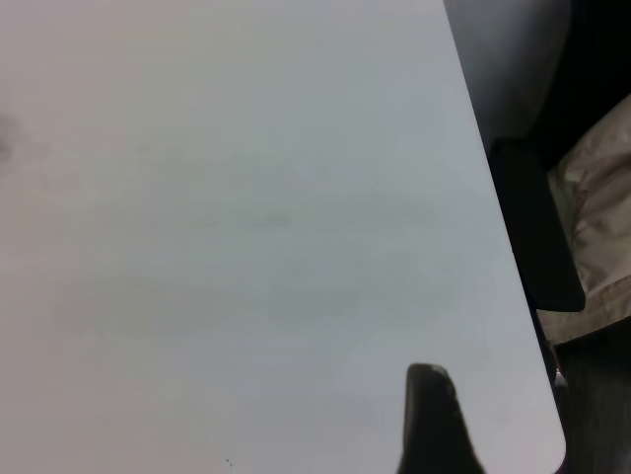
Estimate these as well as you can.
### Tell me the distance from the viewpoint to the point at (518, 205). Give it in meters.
0.745 m

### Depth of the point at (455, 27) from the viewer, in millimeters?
928 mm

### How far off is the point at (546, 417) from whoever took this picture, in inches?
18.1 in

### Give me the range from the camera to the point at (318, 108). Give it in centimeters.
60.2 cm

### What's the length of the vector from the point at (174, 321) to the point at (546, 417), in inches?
11.8 in

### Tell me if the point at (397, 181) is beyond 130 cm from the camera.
no

